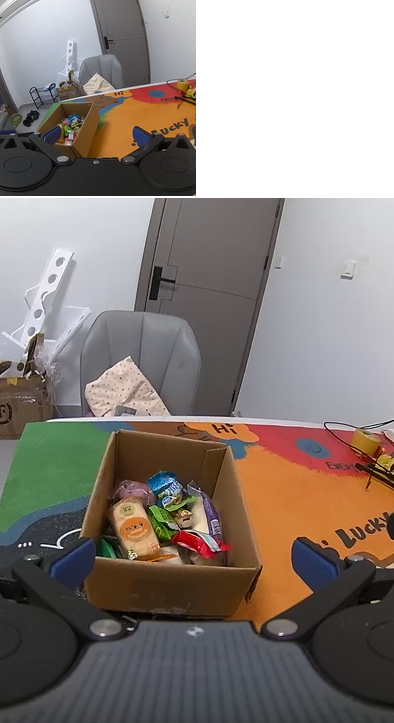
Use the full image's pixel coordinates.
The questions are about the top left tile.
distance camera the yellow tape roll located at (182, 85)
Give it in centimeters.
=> 49.3
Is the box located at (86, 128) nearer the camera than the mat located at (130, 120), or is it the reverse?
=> box
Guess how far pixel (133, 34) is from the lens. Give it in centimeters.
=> 171.1
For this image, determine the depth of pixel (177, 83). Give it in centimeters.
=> 53.4
